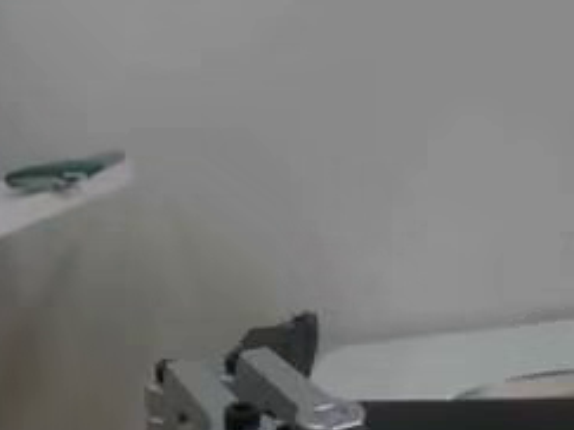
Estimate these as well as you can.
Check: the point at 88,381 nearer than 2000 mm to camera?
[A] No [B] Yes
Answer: [B] Yes
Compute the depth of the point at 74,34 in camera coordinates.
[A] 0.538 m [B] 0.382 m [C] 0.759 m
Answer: [C] 0.759 m
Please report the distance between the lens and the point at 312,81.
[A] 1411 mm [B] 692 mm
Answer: [B] 692 mm
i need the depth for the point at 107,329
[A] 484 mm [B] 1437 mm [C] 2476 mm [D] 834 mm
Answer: [D] 834 mm
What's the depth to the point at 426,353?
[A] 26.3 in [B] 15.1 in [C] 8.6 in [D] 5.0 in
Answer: [A] 26.3 in
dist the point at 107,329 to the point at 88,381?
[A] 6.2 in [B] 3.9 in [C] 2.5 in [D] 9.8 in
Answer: [C] 2.5 in
